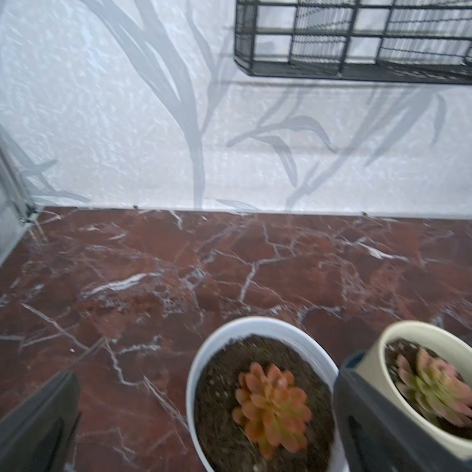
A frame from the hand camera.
Question: Tell me which way, left or right, the TCP should go for the succulent at column 272, row 413.
Answer: Right, no doubt.

Question: Tell me which way, left or right, the TCP should go for the soil at column 233, row 453.
Answer: Right, no doubt.

Question: Tell me which way, left or right, the TCP should go for the white pot at column 253, row 325.
Answer: Right, no doubt.

Question: Going 9 centimeters along the direction the fingers point: short of the succulent at column 272, row 413 still? Return a boolean.
Answer: false

Question: Determine the axial distance between the fingertips and the white pot at column 253, row 325. Report lengths in cm.
Answer: About 13.2 centimeters, forward only.

Question: How far forward until the jaws are level with the soil at column 233, row 453 in cm?
Answer: Approximately 4.8 centimeters.

